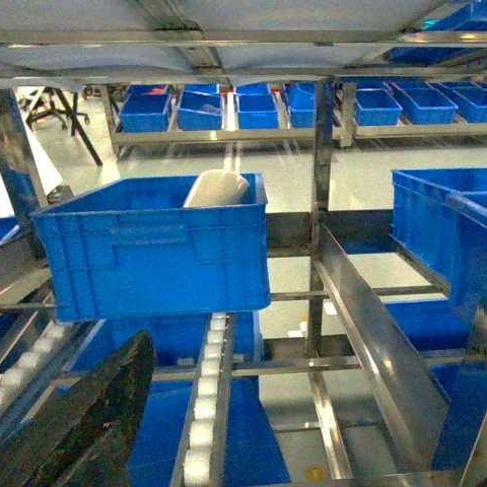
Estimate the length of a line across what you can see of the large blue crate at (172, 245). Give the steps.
Actual size ≈ 29.4 cm
Edge pixels: (47, 253), (266, 240)
Apparent size = sqrt((266 - 47)^2 + (253 - 240)^2) = 219 px
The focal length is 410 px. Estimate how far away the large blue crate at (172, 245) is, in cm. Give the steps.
Depth = focal length * actual size / apparent size = 410 * 29.4 / 219 = 55.0 cm
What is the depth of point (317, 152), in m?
0.928
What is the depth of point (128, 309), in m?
0.587
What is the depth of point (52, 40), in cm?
35.2
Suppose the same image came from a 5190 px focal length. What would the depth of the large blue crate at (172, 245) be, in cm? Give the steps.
Depth = focal length * actual size / apparent size = 5190 * 29.4 / 219 = 696.7 cm
